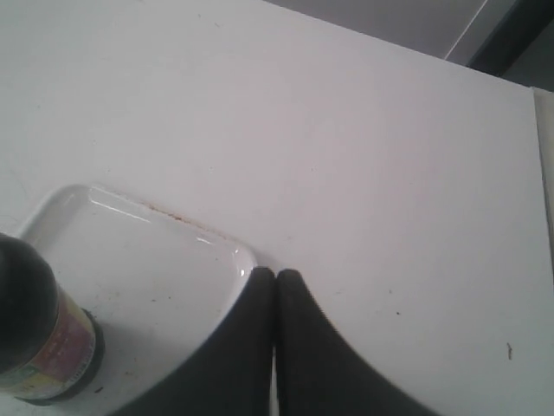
Depth-wise, pixel x=396, y=235 or the tray at x=165, y=269: which comes first?
Answer:
the tray at x=165, y=269
I'd like to know which is nearer the camera: the bottle at x=39, y=325 or pixel x=80, y=126.
Answer:
the bottle at x=39, y=325
Pixel x=65, y=237 vs pixel x=239, y=328, which is nearer the lens?
Answer:
pixel x=239, y=328
Is the camera more than 20 centimetres away from pixel x=249, y=295?
Answer:
no
